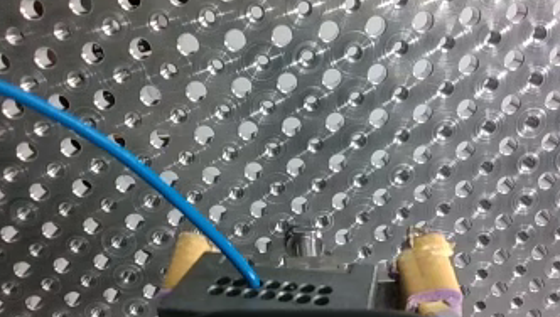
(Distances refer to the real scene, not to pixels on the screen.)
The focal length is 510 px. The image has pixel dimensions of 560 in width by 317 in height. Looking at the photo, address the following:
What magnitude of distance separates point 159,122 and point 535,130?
18.6 centimetres

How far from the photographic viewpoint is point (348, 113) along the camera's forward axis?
24.8 centimetres

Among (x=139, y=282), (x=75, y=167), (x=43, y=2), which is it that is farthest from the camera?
(x=139, y=282)

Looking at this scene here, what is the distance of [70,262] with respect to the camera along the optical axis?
0.275m

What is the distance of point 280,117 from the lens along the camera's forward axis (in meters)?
0.248

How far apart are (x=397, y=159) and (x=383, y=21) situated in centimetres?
6.8

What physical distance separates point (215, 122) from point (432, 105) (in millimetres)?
106

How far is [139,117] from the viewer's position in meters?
0.249

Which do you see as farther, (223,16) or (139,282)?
(139,282)

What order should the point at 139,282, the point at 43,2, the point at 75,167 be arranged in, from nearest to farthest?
1. the point at 43,2
2. the point at 75,167
3. the point at 139,282

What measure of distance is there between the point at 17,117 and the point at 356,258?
7.22 inches

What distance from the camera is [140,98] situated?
0.800 ft

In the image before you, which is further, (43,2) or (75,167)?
(75,167)

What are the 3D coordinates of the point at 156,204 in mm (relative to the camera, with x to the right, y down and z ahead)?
(-64, 24, 265)

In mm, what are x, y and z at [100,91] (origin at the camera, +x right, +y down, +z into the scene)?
(-84, -31, 244)

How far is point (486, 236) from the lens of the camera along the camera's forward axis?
0.897 feet

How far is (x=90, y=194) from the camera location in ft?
0.858

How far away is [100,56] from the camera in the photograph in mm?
240

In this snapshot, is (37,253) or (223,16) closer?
(223,16)

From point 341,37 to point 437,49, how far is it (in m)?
0.046

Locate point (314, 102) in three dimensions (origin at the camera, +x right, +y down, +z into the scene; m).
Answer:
(0.017, -0.027, 0.247)

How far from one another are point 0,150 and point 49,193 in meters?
0.029

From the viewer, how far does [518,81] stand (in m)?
0.243
